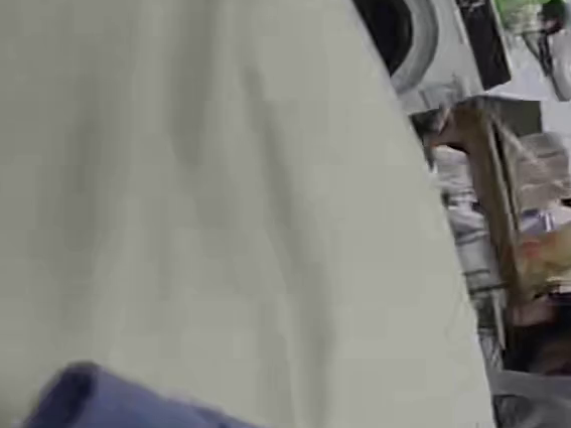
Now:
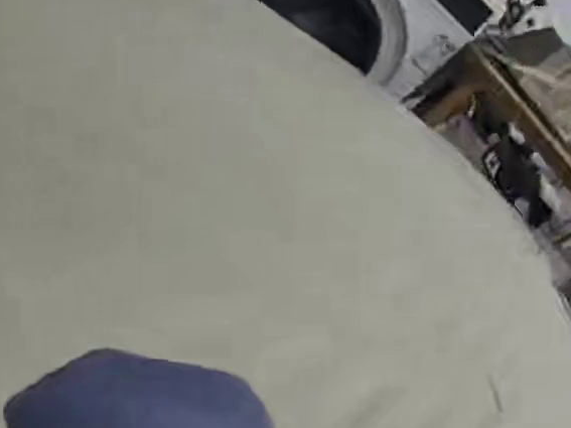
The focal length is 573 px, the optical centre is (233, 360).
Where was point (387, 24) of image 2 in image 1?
[416, 48]
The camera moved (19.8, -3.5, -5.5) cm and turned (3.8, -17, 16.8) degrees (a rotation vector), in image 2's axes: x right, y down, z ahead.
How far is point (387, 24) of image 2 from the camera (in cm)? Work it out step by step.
Same point in image 1: (416, 48)
Lens distortion: too large to triangulate
Depth by eye ≈ 116.5 cm
